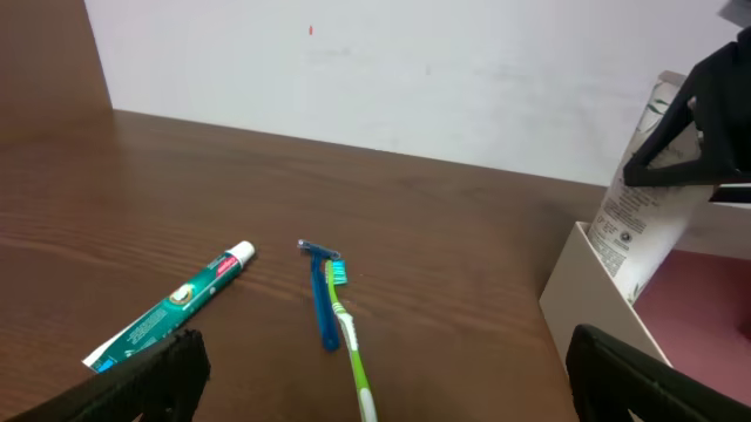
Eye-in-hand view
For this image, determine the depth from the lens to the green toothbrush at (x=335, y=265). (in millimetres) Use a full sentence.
Seen from the camera, the green toothbrush at (x=335, y=265) lies at a depth of 360 millimetres.
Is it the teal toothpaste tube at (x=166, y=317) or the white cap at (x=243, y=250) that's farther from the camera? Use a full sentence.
When the teal toothpaste tube at (x=166, y=317) and the white cap at (x=243, y=250) are compared by camera distance, the farther is the white cap.
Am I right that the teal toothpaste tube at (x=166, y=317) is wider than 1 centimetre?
yes
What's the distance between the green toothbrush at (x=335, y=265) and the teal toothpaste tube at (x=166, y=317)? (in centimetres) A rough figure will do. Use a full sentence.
The direct distance between the green toothbrush at (x=335, y=265) and the teal toothpaste tube at (x=166, y=317) works out to 14 centimetres.
